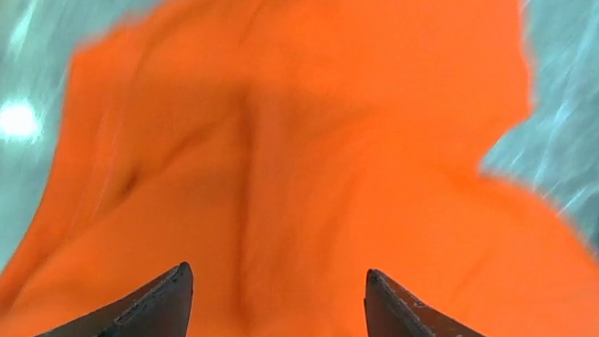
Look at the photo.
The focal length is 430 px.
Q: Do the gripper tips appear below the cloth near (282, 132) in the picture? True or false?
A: true
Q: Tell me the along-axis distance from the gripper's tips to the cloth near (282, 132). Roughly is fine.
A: 5 inches
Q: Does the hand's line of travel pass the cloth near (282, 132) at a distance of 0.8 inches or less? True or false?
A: false
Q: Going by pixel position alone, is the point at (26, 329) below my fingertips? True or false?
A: true
